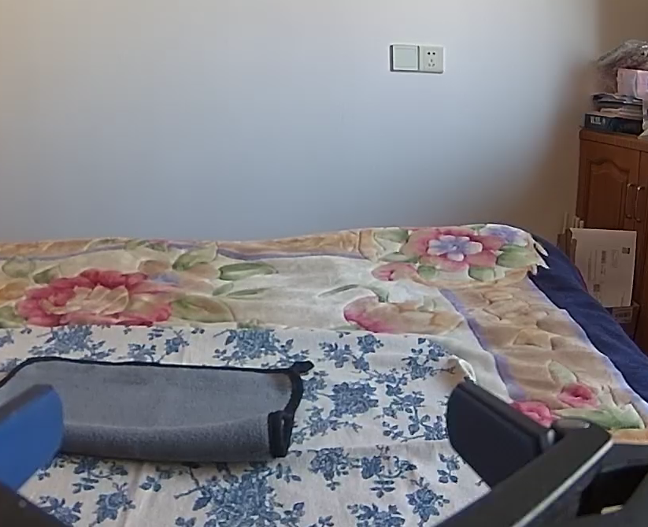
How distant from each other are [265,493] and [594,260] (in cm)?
143.9

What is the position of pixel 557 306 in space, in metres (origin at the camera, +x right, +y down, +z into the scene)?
(0.351, 0.064, 0.826)

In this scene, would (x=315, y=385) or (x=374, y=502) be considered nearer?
(x=374, y=502)

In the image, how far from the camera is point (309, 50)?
5.533ft

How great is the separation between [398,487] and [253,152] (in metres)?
1.474

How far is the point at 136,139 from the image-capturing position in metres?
1.727

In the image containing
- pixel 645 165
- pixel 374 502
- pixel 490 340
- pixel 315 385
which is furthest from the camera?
pixel 645 165

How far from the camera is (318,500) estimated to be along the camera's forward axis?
0.386 m

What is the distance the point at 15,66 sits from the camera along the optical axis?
1630mm

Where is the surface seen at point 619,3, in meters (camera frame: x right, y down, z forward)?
(1.034, -0.867, 1.671)

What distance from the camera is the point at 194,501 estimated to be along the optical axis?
377 millimetres

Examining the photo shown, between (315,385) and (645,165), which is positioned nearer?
(315,385)

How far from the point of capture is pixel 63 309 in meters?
0.797

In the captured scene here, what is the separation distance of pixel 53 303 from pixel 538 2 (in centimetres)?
166.7

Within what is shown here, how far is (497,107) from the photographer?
175.9 centimetres

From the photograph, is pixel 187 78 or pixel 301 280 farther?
pixel 187 78

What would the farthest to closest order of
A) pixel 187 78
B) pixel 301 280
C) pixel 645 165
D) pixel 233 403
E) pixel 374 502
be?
pixel 187 78 > pixel 645 165 > pixel 301 280 > pixel 233 403 > pixel 374 502

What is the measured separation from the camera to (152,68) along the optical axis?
5.480 ft

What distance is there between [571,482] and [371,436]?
0.413 m

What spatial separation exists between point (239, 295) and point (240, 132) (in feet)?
3.199

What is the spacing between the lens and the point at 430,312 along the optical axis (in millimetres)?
797

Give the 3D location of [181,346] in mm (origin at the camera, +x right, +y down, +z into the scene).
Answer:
(-161, 94, 646)

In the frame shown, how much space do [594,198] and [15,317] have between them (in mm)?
1647
